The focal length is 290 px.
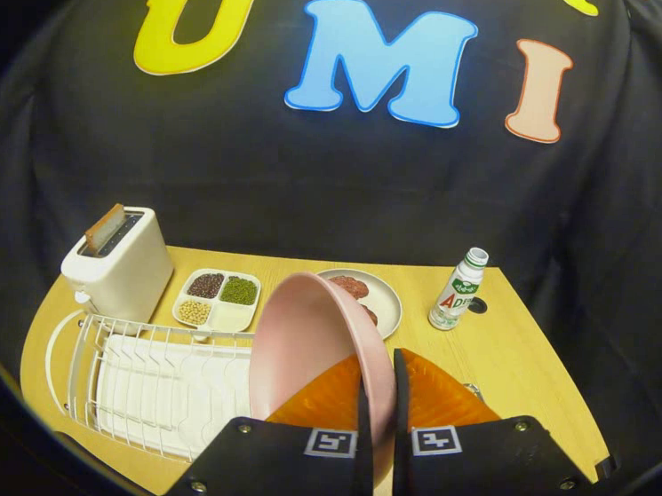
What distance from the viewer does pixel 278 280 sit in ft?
1.953

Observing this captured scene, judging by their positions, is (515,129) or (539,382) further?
(515,129)

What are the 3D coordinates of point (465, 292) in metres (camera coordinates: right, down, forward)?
(0.219, 0.087, 0.440)

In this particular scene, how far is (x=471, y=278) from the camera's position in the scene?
0.427m

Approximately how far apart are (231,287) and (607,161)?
995mm

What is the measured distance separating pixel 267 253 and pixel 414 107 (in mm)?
494

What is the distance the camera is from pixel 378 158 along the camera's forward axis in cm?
55.4

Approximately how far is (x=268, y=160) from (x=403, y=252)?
402 millimetres

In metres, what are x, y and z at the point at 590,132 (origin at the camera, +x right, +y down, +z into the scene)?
(0.652, -0.348, 0.467)

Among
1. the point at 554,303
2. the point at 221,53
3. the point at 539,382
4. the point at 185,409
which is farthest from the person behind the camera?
the point at 554,303

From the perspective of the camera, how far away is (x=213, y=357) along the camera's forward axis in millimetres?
410

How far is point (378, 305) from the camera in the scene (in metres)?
0.549

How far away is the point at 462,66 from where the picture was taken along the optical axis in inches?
16.62

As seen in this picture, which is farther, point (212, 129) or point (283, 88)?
point (212, 129)

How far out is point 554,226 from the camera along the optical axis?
25.81 inches

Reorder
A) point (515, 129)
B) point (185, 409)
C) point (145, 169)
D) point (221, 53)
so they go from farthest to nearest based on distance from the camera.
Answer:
point (145, 169), point (515, 129), point (221, 53), point (185, 409)

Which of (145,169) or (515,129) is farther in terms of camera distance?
(145,169)

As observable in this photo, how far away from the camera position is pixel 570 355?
597 millimetres

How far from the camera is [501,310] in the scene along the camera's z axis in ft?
1.837

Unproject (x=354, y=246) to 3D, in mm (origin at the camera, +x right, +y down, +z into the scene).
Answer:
(54, -5, 686)

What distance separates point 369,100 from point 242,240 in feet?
1.469

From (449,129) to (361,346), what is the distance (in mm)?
557

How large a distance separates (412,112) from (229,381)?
62.5 centimetres
